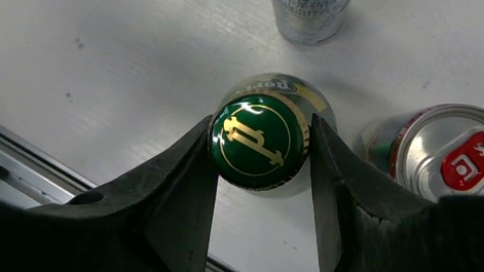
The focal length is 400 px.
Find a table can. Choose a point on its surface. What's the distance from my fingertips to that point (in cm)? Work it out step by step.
Where the fingertips would meet: pixel (265, 127), depth ≈ 14.9 cm
Table can: pixel (258, 143), depth ≈ 11.2 cm
Forward = object depth − fingertip depth = 11.2 − 14.9 = -3.7 cm
Right of the fingertips ≈ -0.1 cm
Down from the fingertips ≈ 0.0 cm
Distance = √(forward² + right² + down²) = √((-3.7)² + (-0.1)² + 0.0²) = 3.7 cm
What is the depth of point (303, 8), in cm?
21.3
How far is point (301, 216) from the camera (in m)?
0.282
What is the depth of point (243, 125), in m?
0.112
